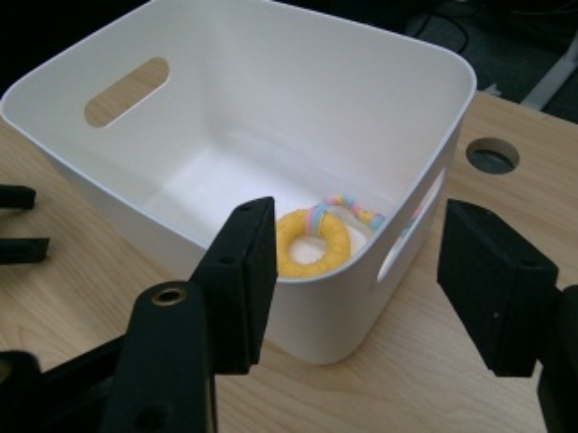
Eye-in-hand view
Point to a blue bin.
There isn't a blue bin in this view.

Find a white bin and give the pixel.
(168, 109)

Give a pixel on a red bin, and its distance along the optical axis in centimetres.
This image doesn't seem to have a red bin in it.

